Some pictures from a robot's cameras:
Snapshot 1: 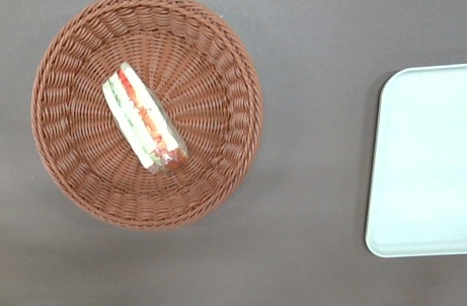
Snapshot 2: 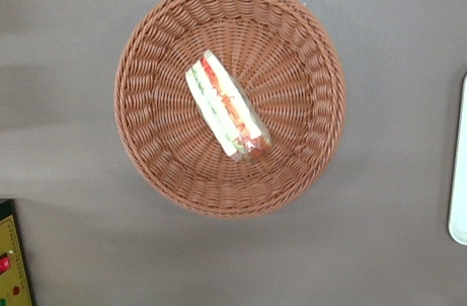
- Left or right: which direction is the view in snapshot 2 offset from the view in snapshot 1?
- Left
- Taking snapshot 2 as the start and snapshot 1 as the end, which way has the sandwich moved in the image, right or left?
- Left
